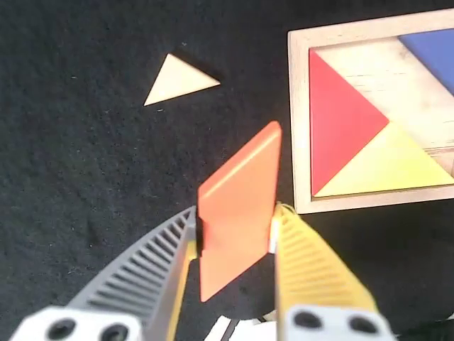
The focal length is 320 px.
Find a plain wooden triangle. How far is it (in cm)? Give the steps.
Location: (179, 78)
Opposite edges: (170, 54), (182, 94)
Apparent size = √((182 - 170)² + (94 - 54)²) = 42 px
True size ≈ 2.3 cm
Distance from the camera = focal length × true size / apparent size = 320 × 2.3 / 42 = 17.5 cm
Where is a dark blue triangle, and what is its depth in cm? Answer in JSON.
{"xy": [433, 47], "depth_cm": 18.6}
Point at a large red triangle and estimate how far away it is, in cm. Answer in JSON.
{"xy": [345, 121], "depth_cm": 20.0}
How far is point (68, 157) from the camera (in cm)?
21.9
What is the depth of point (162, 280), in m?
0.089
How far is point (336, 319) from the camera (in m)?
0.073
